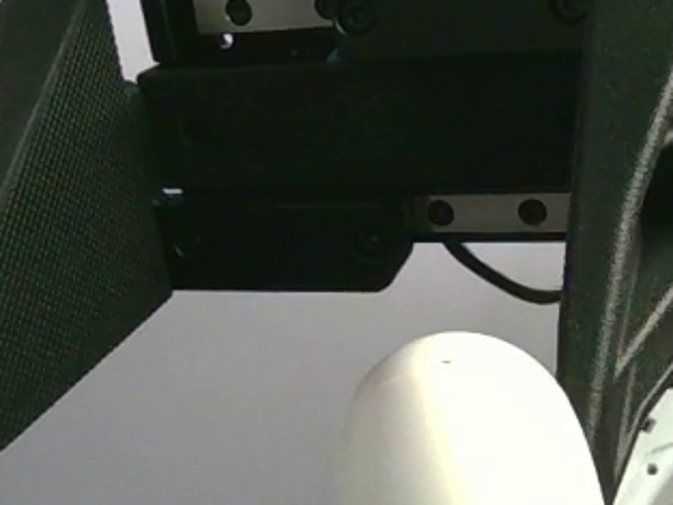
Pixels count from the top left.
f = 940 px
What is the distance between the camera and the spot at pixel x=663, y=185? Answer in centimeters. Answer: 15.9 centimeters
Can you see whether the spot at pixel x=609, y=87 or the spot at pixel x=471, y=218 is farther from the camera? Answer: The spot at pixel x=471, y=218
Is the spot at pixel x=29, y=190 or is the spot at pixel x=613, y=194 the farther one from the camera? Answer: The spot at pixel x=29, y=190
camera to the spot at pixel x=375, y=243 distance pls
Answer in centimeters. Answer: 19.6 centimeters
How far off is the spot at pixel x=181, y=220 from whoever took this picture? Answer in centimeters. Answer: 20.6 centimeters
